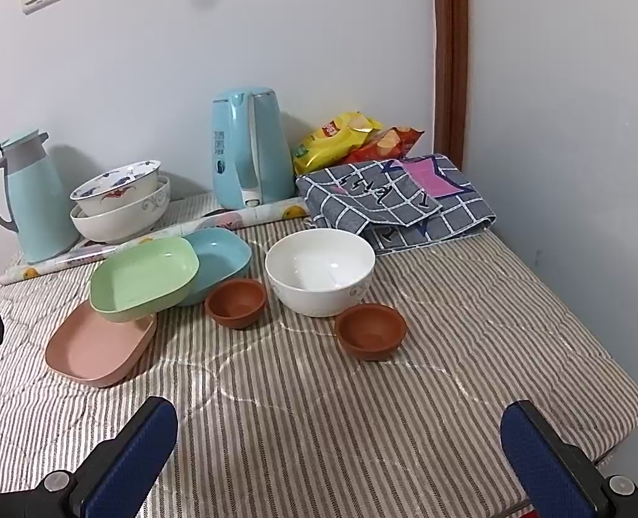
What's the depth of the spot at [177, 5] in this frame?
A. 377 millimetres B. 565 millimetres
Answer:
B.
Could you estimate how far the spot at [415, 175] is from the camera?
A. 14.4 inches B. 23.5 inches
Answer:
B.
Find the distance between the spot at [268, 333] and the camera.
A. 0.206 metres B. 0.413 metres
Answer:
B.
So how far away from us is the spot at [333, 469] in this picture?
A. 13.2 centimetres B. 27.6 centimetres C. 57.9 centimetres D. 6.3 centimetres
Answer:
B.
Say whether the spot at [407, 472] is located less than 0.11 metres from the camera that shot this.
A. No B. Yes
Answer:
A.
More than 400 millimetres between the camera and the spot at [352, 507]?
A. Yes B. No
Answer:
B.
